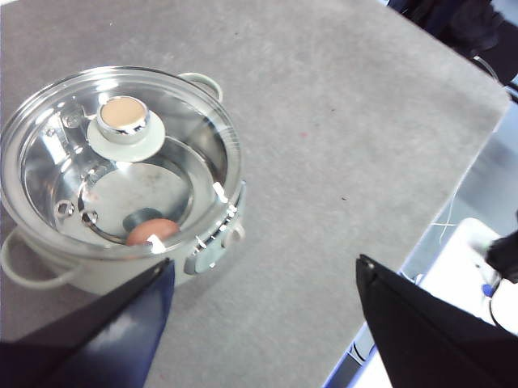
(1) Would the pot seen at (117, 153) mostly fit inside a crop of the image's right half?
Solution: no
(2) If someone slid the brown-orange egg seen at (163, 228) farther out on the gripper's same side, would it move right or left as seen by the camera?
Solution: left
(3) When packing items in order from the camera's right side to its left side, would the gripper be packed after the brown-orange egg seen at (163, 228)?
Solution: no
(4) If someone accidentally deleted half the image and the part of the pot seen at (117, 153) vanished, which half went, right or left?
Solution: left
